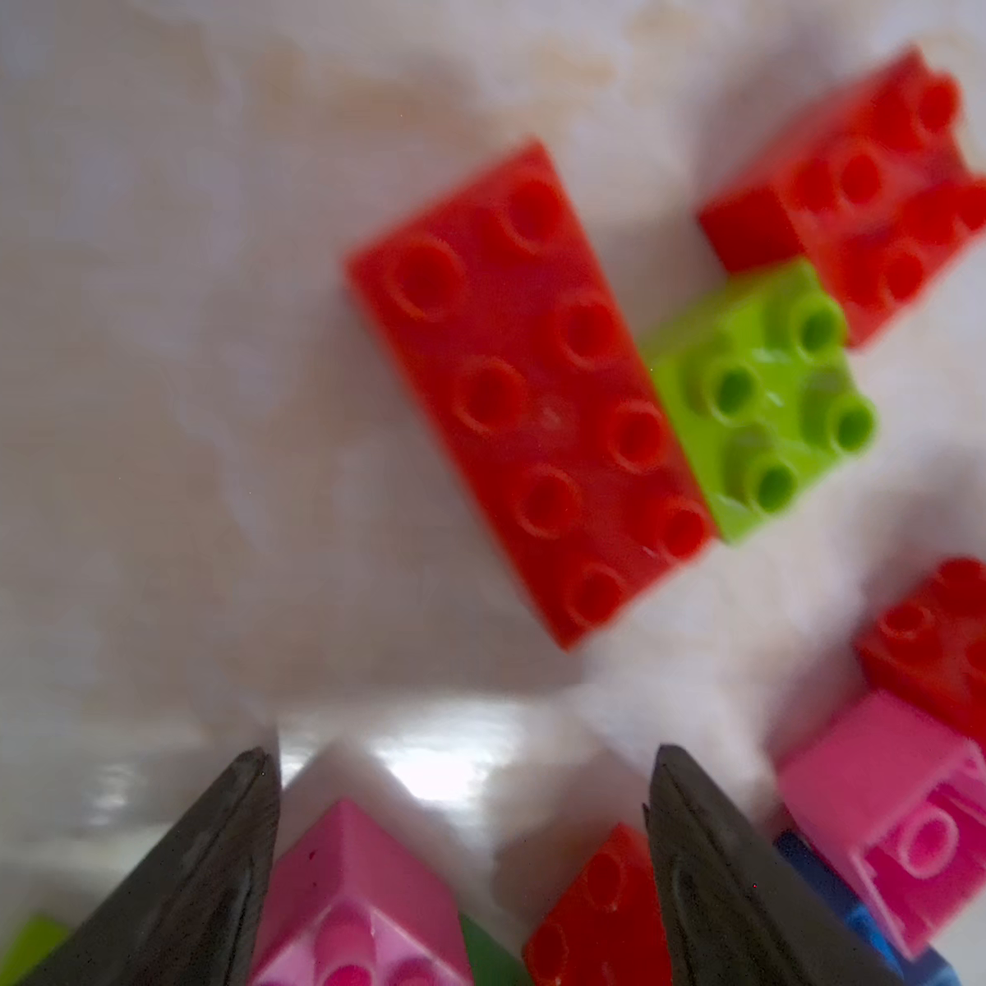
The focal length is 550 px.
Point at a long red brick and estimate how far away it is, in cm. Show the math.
Location: (521, 392)
Endpoints: (446, 454), (636, 348)
Span in the image = √((636 - 446)² + (454 - 348)²) = 218 px
Physical span ≈ 3.0 cm
Depth = focal length · physical span / span in the image = 550 · 3.0 / 218 = 7.6 cm
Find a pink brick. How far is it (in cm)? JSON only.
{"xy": [352, 897], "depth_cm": 8.4}
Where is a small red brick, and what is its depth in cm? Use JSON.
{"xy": [599, 905], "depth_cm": 11.0}
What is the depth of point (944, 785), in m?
0.11
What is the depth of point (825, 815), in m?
0.11
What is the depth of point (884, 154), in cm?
8.5
